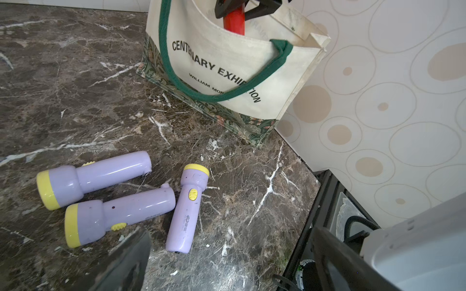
So which is further, the floral-patterned cloth or the lilac flashlight located at (195,177)? Format: JSON Answer: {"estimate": "floral-patterned cloth"}
For a two-finger grasp, how wide is the lilac flashlight located at (195,177)? Measure in inches. Format: JSON Answer: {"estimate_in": 1.4}
